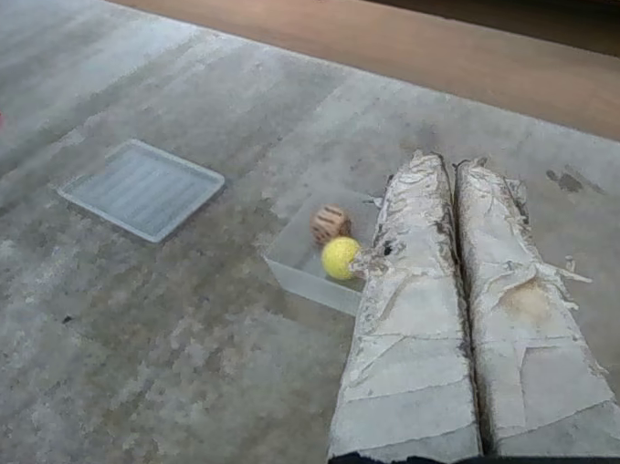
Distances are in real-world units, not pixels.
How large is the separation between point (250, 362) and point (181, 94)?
0.743 meters

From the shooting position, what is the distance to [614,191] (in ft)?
3.161

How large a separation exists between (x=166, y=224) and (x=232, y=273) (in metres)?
0.183

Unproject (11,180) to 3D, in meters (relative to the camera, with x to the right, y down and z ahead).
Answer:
(-0.574, -0.103, 1.244)

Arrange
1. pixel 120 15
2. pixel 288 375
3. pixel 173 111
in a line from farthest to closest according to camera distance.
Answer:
pixel 120 15, pixel 173 111, pixel 288 375

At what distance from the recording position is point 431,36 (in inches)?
56.07

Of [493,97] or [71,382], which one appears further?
[493,97]

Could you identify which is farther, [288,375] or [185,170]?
[185,170]

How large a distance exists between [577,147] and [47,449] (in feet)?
3.208

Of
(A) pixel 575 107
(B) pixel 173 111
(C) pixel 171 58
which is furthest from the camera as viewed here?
(C) pixel 171 58

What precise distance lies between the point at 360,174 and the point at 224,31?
0.710m

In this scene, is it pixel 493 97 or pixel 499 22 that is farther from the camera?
pixel 499 22

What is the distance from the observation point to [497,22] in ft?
4.670

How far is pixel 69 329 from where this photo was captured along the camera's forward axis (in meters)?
0.958

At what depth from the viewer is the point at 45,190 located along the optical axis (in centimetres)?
120.5

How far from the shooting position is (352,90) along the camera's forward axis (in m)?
1.297

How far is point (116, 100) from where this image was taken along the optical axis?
139.4cm

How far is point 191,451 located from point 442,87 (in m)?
0.877

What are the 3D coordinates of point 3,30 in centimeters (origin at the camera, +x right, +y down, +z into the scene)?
(-83.0, -55.5, 173.4)

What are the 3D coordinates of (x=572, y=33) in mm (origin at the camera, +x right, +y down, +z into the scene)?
(637, -485, 1342)

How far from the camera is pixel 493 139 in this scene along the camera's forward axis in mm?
1105

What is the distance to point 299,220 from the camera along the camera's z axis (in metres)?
1.035

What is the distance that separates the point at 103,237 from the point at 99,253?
0.129 feet
